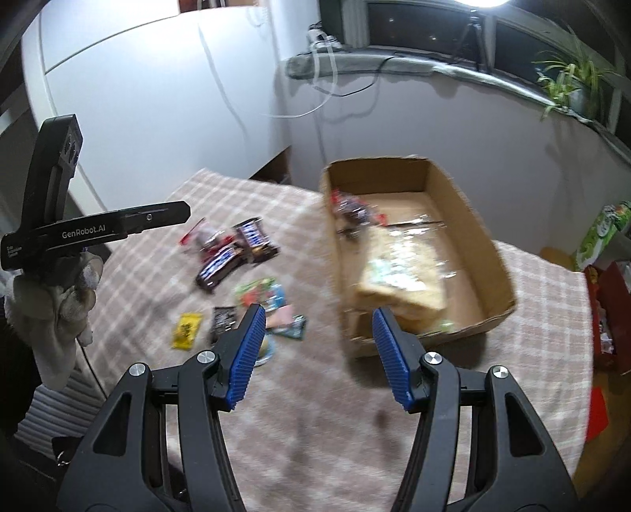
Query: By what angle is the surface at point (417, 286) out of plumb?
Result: 71°
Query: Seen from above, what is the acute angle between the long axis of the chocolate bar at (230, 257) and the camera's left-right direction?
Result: 56°
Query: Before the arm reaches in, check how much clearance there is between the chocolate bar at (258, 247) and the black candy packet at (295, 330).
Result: 91 millimeters
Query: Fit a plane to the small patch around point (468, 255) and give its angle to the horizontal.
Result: 82°
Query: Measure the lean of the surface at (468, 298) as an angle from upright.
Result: 86°
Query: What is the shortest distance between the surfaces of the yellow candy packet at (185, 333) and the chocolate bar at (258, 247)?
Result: 91 millimeters
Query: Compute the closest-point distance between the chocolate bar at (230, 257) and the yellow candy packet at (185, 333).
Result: 31 millimeters
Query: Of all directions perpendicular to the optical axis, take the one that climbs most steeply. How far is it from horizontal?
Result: 40°
